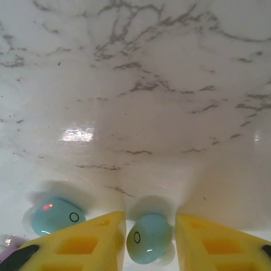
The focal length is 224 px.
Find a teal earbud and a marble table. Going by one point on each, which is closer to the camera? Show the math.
Teal earbud: pixel (149, 237), depth ~ 8.1 cm
Marble table: pixel (156, 84), depth ~ 6.0 cm
Comparison: 6.0 < 8.1
Closer: marble table
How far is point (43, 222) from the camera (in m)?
0.085
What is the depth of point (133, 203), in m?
0.089
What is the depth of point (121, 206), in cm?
9.2
